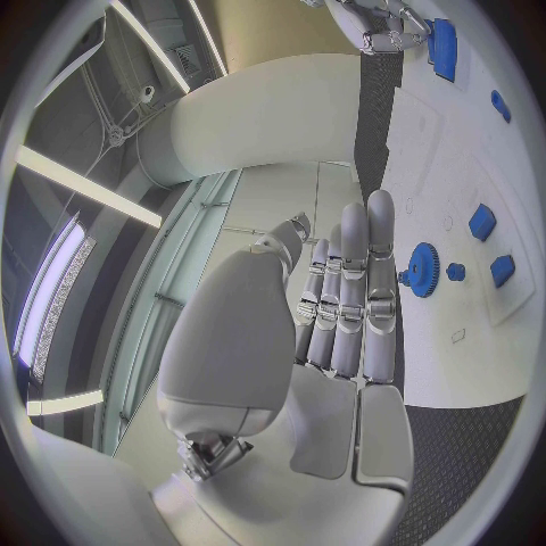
**Please report the distance between the lens and the surface at (414, 259). Use centimeters. Return JSON.**
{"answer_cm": 16.6}

**Quick one: depth of the surface at (222, 135)? Use centimeters. Return JSON.**
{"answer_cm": 106.1}

**How far into the scene is the surface at (188, 278), counting from the camera? Use centimeters. Return JSON.**
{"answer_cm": 146.5}

**From this vantage point, how far off is the surface at (215, 137)? Use centimeters. Return JSON.**
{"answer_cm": 107.3}

